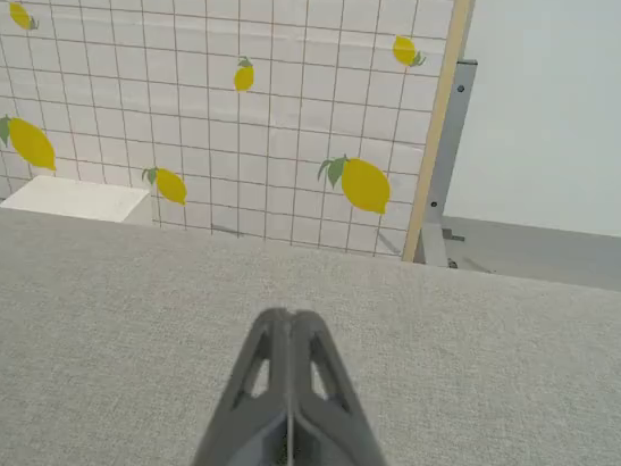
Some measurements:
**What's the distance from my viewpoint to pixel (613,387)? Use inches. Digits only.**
12.8

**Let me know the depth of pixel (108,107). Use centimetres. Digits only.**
90.4

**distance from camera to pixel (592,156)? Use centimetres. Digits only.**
100.4

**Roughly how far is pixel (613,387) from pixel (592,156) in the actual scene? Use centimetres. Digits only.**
77.6

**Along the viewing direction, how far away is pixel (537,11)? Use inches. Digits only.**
35.8

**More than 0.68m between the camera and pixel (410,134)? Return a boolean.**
true

